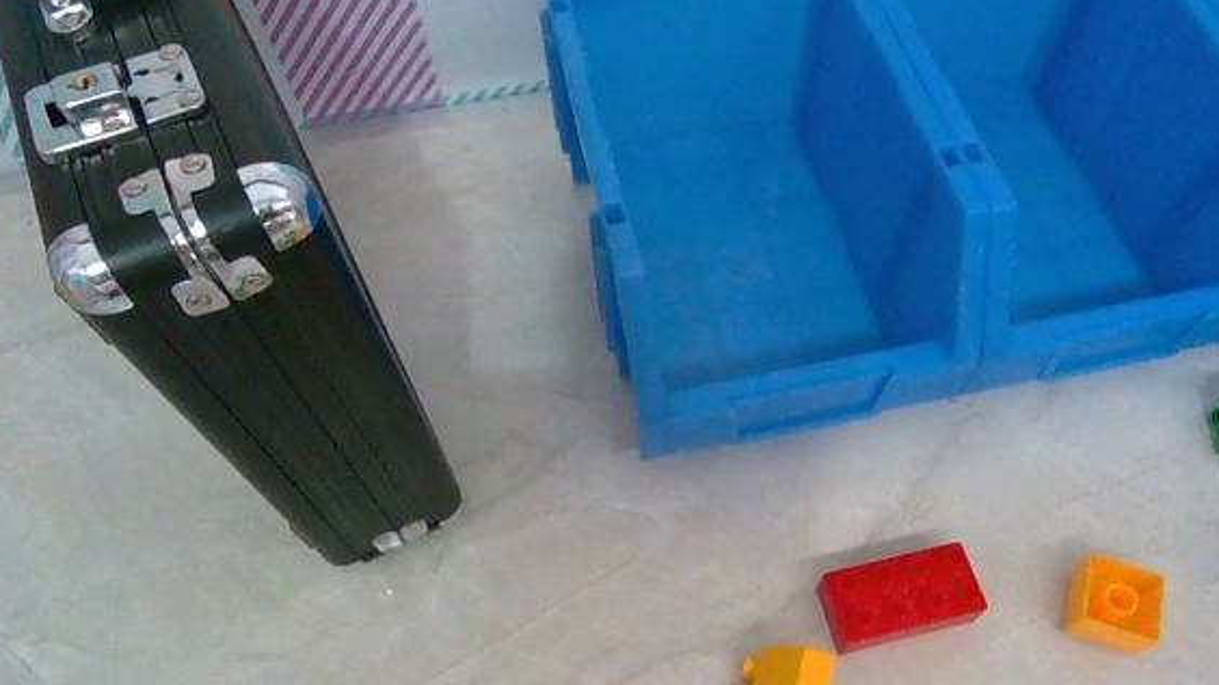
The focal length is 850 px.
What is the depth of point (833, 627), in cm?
36.1
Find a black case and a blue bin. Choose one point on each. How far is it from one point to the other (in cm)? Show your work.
Black case: pixel (243, 336), depth ≈ 23.1 cm
Blue bin: pixel (783, 390), depth ≈ 36.4 cm
Difference in the image plane ≈ 16.7 cm
Depth difference = 36.4 - 23.1 = 13.3 cm
Straight-line distance = sqrt(difference in the image plane^2 + depth difference^2) = sqrt(16.7^2 + 13.3^2) = 21.3 cm
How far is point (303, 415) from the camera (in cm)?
27.1
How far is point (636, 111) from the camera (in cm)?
48.8
